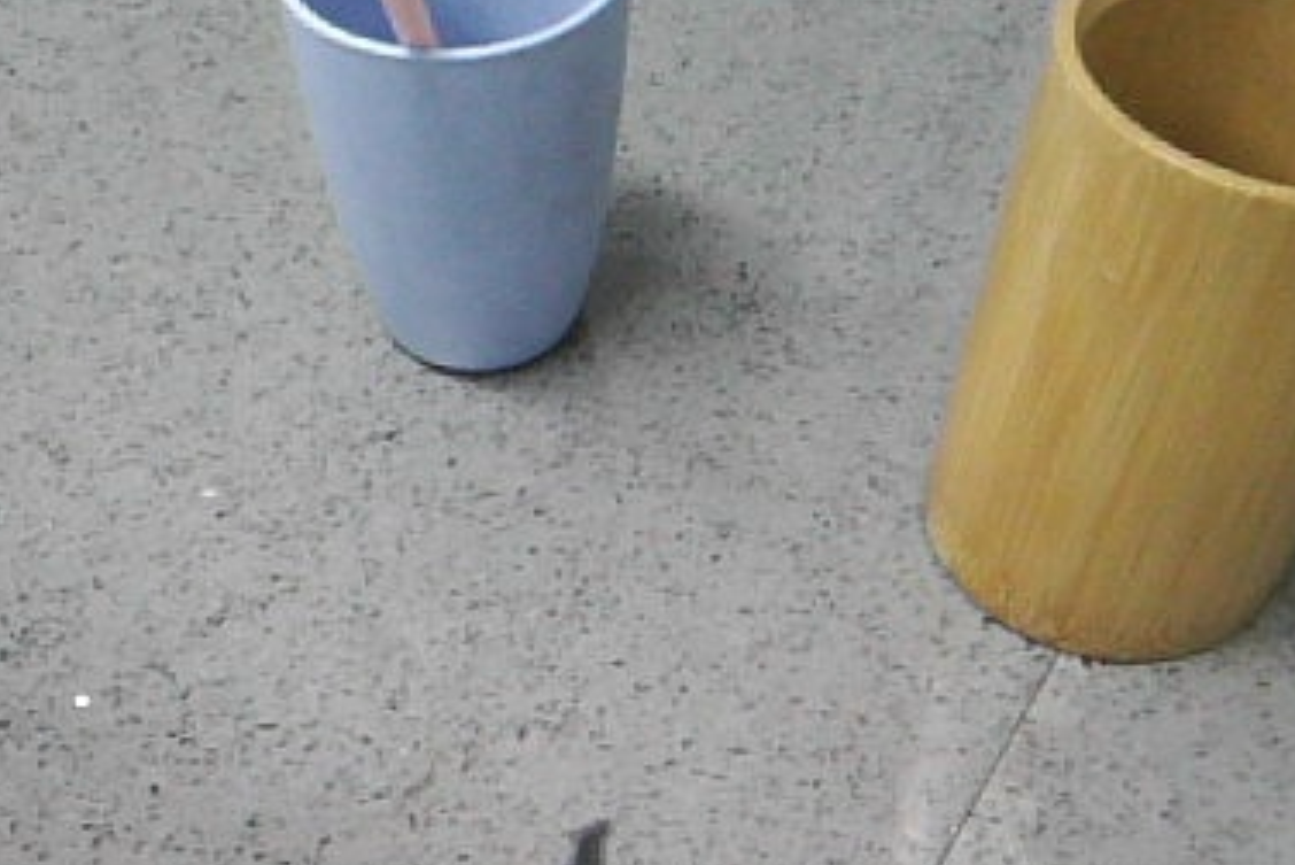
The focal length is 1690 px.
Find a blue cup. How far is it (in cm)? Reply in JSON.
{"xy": [459, 149], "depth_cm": 36.2}
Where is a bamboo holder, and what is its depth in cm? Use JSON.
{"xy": [1279, 132], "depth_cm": 34.5}
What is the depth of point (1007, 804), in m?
0.356
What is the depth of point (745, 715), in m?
0.371
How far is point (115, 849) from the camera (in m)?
0.355
